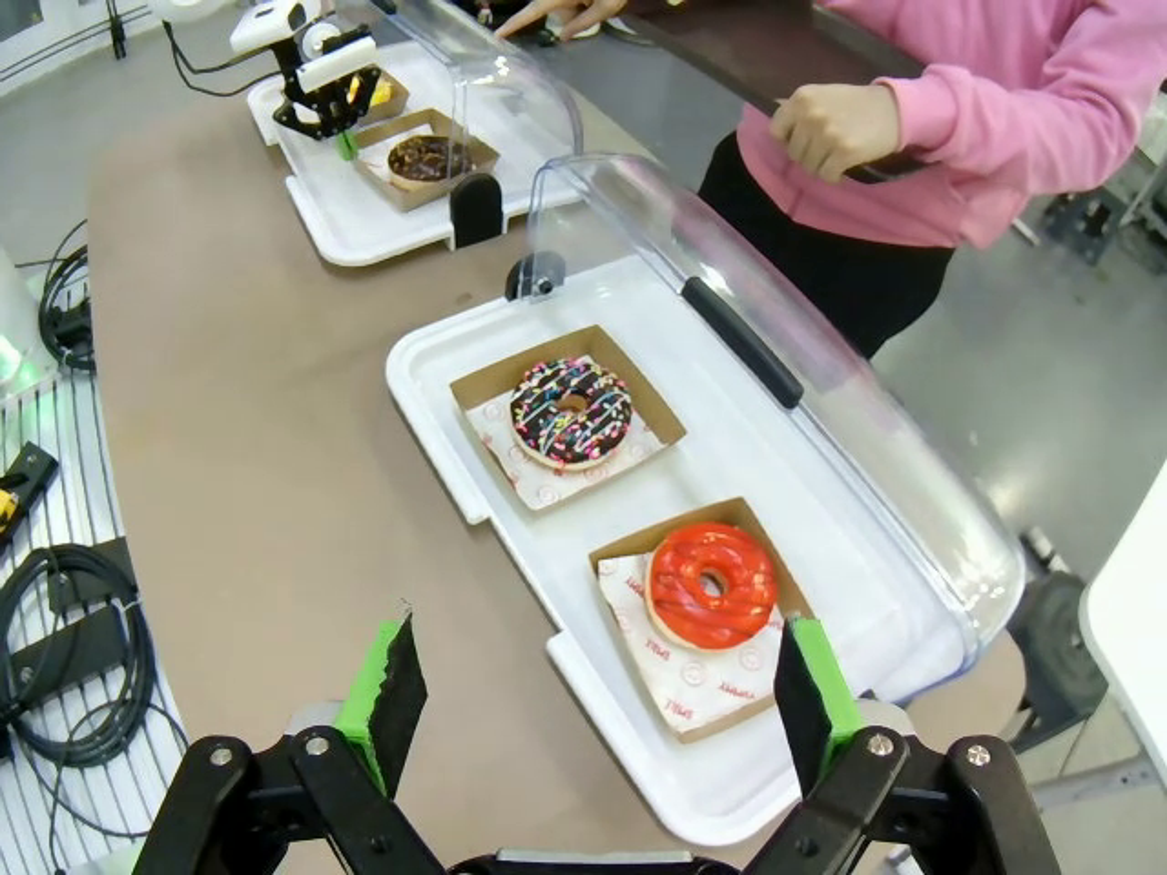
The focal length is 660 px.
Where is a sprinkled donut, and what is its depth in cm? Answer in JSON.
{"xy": [569, 401], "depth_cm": 50.1}
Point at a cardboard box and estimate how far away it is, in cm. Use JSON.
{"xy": [383, 135], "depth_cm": 71.5}
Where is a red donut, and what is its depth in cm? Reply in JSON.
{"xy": [702, 556], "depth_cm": 44.8}
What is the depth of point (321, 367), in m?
0.539
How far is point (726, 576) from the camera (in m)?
0.443
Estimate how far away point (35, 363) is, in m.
0.645
